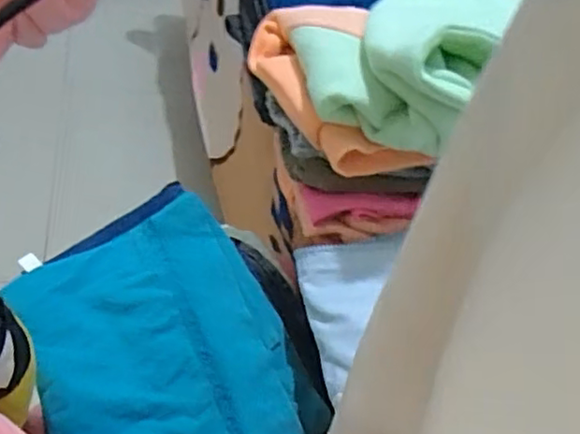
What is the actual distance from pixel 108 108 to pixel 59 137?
0.14 meters

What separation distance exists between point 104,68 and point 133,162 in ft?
0.83

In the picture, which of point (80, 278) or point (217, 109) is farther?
point (217, 109)

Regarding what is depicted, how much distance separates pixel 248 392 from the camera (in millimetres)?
508

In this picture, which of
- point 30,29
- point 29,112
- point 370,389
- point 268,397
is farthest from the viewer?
point 29,112

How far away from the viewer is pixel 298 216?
625mm

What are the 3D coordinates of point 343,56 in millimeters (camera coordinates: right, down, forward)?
(41, -125, 503)

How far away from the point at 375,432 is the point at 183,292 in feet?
0.74

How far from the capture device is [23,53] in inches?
57.05

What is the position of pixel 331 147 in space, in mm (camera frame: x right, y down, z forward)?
(31, -53, 492)

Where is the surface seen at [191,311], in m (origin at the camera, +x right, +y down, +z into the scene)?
(-0.082, 0.078, 0.525)

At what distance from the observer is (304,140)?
53.2 centimetres

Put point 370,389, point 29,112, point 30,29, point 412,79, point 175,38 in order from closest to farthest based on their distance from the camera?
1. point 30,29
2. point 370,389
3. point 412,79
4. point 29,112
5. point 175,38

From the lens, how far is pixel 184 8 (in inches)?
66.83

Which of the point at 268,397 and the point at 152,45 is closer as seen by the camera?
the point at 268,397

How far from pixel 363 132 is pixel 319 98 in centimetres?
4.4

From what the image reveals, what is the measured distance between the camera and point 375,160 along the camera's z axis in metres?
0.50

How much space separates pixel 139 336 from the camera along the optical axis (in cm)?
50.8

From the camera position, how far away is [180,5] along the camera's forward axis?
1.70 metres

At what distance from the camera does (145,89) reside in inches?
60.86

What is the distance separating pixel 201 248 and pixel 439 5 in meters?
0.28

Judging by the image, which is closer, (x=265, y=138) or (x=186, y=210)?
(x=186, y=210)
